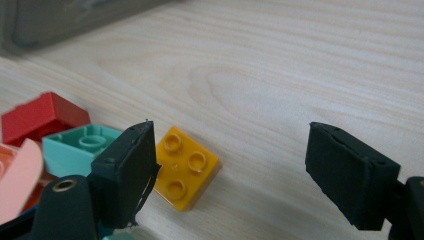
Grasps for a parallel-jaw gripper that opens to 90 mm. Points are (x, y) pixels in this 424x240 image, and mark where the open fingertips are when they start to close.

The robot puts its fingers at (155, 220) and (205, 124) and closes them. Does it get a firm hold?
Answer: Yes

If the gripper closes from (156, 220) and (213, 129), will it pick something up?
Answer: Yes

